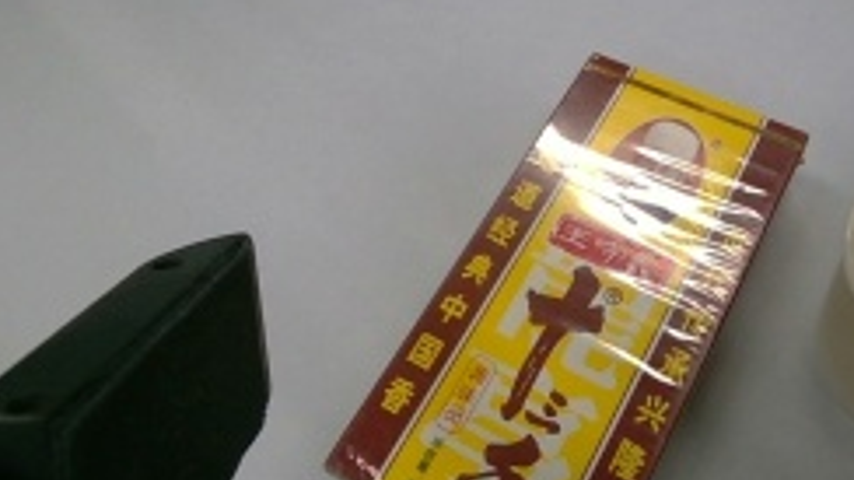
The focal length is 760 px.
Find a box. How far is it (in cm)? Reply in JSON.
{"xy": [505, 436], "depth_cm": 15.2}
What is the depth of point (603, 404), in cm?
15.5
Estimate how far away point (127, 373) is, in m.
0.063
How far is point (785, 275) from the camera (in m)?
0.192
